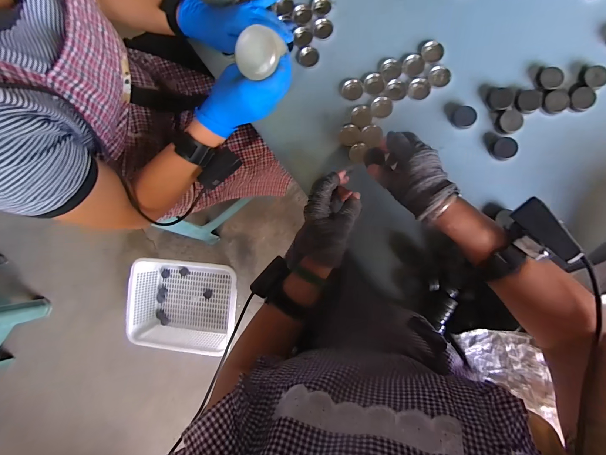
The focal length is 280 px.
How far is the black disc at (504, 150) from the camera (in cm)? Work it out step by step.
Edge pixels: (491, 148), (518, 148)
Real span ≈ 4.2 cm
Span in the image = 518 - 491 = 27 px
Distance from the camera = focal length × real span / span in the image = 280 × 4.2 / 27 = 43.6 cm
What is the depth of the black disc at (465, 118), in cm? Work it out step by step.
Edge pixels: (450, 118), (477, 118)
Real span ≈ 4.1 cm
Span in the image = 477 - 450 = 27 px
Distance from the camera = focal length × real span / span in the image = 280 × 4.1 / 27 = 42.5 cm
